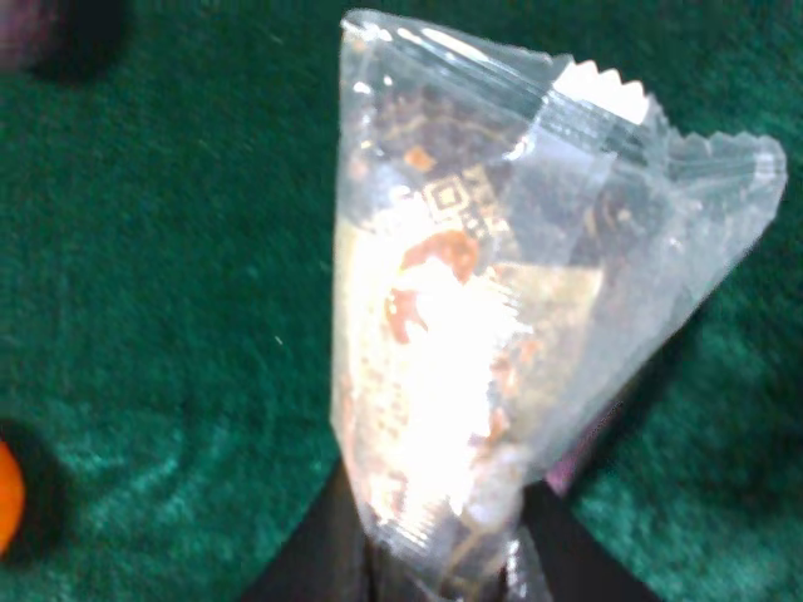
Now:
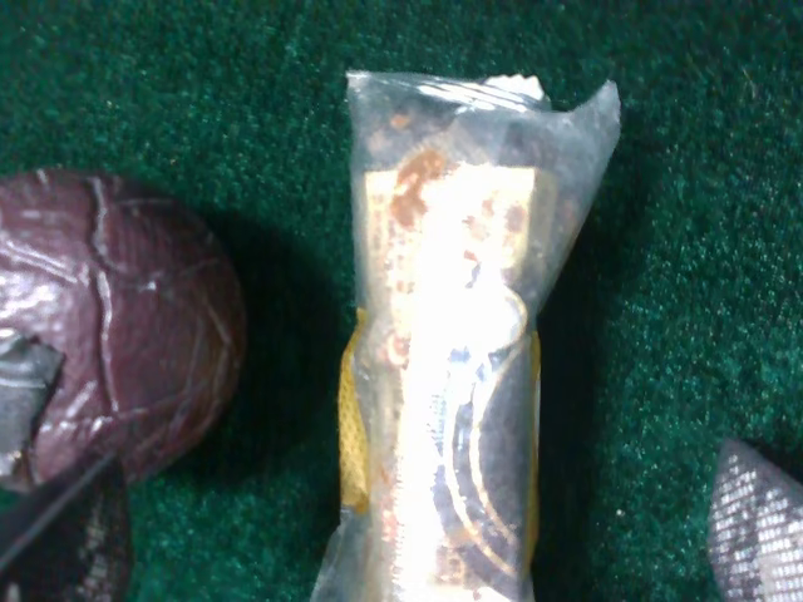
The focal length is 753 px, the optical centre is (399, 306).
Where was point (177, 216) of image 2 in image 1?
out of view
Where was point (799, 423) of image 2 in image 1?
out of view
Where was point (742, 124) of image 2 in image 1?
out of view
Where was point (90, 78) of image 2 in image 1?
out of view
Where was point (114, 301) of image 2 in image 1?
out of view
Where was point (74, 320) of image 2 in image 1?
out of view
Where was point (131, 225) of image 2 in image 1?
out of view
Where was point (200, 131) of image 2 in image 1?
out of view
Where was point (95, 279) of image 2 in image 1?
out of view
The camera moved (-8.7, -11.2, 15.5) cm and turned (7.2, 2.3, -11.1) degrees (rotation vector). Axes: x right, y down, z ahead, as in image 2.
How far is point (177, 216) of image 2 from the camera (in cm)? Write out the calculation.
In image 1: out of view, so can't triangulate
Estimated depth ≈ 12.9 cm
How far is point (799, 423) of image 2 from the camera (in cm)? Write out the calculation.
In image 1: out of view, so can't triangulate
Estimated depth ≈ 14.5 cm
